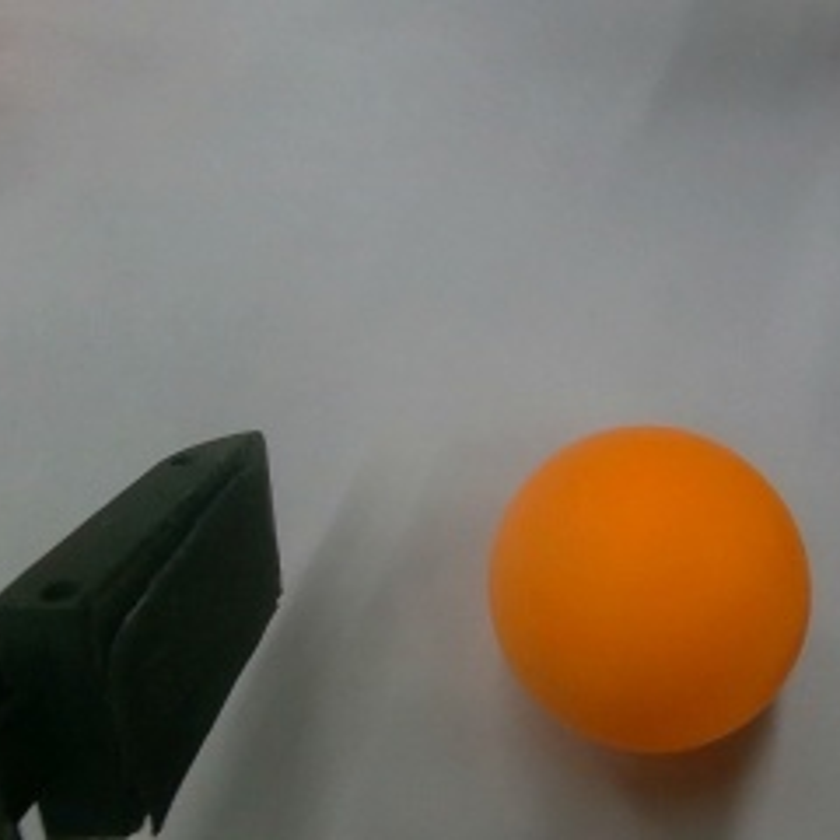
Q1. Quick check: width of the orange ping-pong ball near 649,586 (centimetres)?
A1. 3.8

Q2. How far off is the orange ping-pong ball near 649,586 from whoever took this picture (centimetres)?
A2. 8.3

